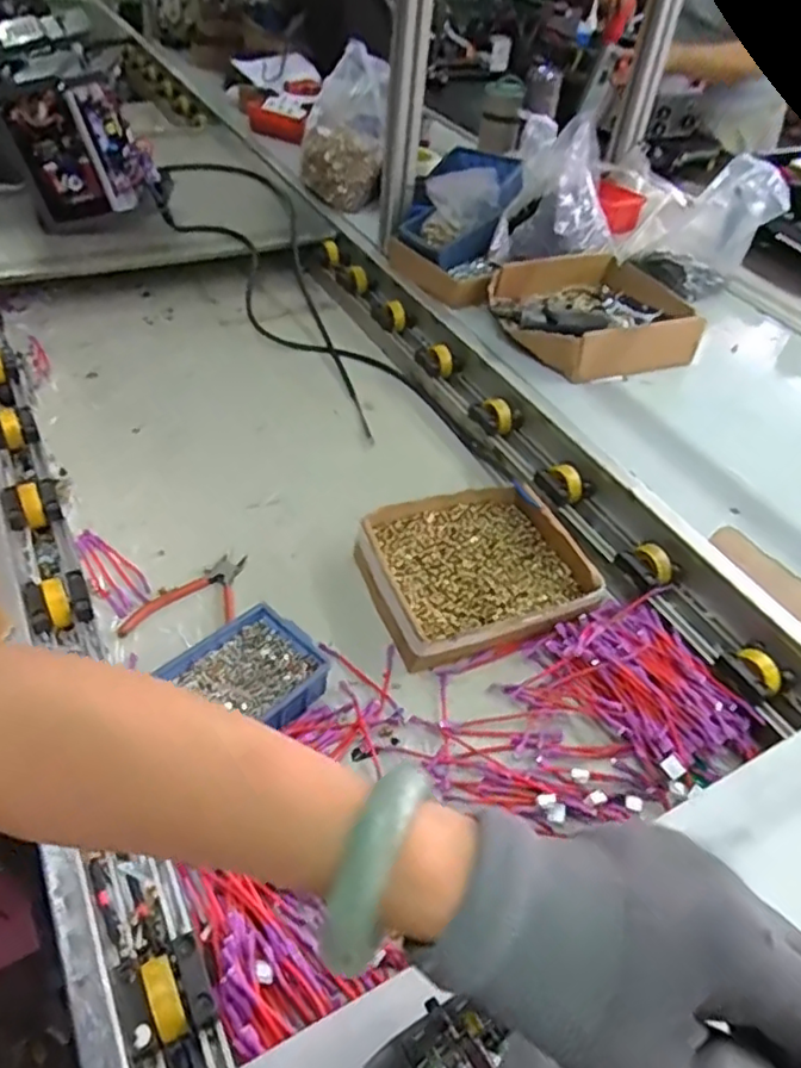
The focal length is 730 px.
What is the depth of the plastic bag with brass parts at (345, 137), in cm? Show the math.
Opposite edges: (365, 47), (328, 205)
True size ≈ 29.1 cm
Apparent size = √((365 − 328)² + (205 − 47)²) = 162 px
Depth = focal length × true size / apparent size = 730 × 29.1 / 162 = 131.1 cm
